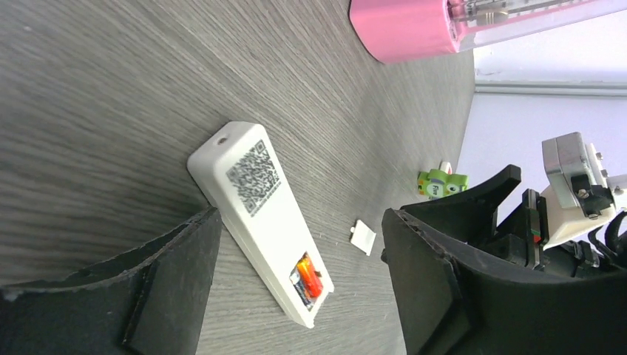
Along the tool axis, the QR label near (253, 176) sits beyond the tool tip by 13mm.
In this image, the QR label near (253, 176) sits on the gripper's left.
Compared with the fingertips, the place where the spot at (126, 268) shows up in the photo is lower.
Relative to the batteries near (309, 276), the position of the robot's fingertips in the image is higher.
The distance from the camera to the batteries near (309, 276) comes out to 208mm.
